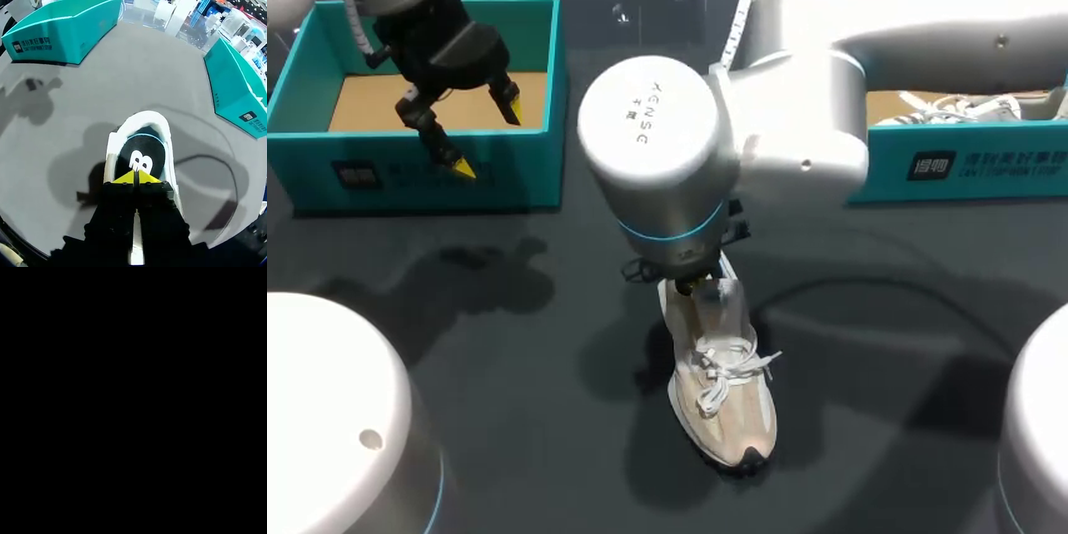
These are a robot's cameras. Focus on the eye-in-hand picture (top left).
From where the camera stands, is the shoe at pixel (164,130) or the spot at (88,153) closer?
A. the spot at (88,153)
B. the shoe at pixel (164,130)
B
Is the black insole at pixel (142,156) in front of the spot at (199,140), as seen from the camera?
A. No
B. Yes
B
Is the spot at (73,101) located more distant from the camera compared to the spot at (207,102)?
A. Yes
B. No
B
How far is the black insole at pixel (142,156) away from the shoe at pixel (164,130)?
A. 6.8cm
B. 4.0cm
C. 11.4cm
B
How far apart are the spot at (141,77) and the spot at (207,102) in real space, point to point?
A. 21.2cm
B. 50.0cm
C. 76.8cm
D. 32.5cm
A
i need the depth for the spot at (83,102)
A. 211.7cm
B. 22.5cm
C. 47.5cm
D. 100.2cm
B
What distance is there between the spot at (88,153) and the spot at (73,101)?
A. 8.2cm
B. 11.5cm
B
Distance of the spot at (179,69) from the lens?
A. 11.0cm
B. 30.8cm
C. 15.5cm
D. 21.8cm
B
